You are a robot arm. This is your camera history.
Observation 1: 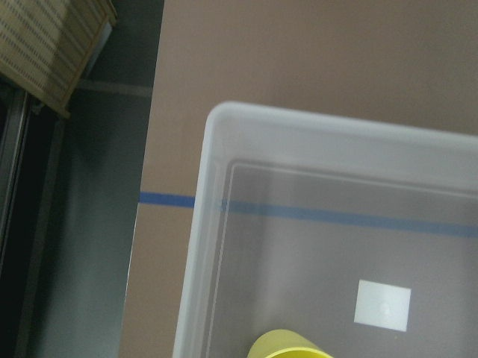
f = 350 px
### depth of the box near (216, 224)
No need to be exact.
around 30 centimetres

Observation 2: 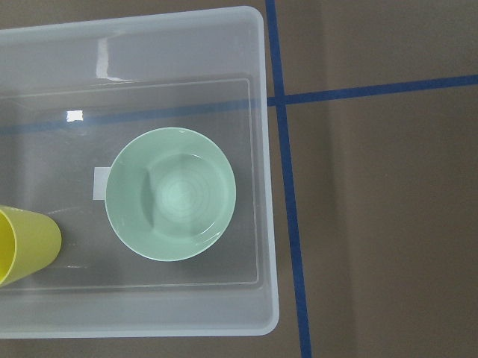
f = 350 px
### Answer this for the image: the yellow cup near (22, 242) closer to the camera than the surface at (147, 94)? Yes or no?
yes

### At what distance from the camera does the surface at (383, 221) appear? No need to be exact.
around 33 centimetres

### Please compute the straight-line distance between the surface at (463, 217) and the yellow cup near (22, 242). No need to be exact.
around 39 centimetres

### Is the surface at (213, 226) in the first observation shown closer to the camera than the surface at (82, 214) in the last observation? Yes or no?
yes

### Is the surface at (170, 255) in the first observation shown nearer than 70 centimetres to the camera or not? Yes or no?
yes

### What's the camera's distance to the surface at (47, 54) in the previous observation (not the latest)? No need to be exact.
around 97 centimetres

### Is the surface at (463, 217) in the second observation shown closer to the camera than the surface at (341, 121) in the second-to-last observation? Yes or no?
no

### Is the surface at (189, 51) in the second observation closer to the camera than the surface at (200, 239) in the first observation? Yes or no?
no

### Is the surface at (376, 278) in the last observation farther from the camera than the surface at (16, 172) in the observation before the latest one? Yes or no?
no

